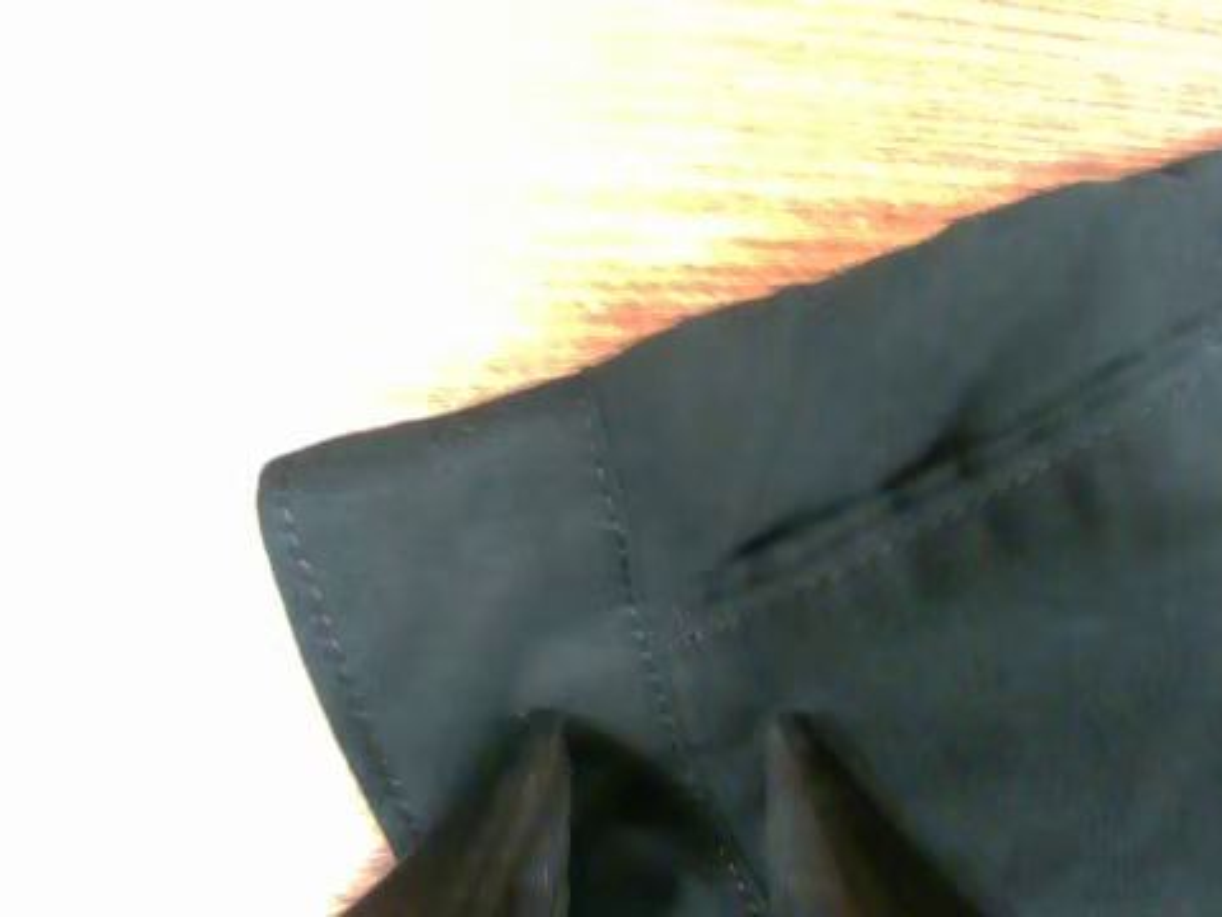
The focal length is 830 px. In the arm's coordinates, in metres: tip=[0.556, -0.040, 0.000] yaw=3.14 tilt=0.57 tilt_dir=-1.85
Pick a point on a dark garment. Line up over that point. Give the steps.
Dark garment: at (1019, 500)
Spot straight below the gripper: (658, 741)
Error right in the image ≈ 0.050 m
Error up in the image ≈ 0.030 m
Image right, in the arm's axes = (cos(yaw), sin(yaw)) = (cos(3.14), sin(3.14)) = (-1.000, 0.002)
Image up, in the arm's axes = (-sin(yaw), cos(yaw)) = (-0.002, -1.000)
Move = error right * image right + error up * image up = 0.050 * (-1.000, 0.002) + 0.030 * (-0.002, -1.000) = (-0.050, -0.030) m
Goal = tip + move = (0.556, -0.040) + (-0.050, -0.030) = (0.506, -0.070) m
Distance to move = sqrt((-0.050)^2 + (-0.030)^2) = 0.058 m
Lined up before the move (within 0.02 m)? 0.058 >= 0.02, so no
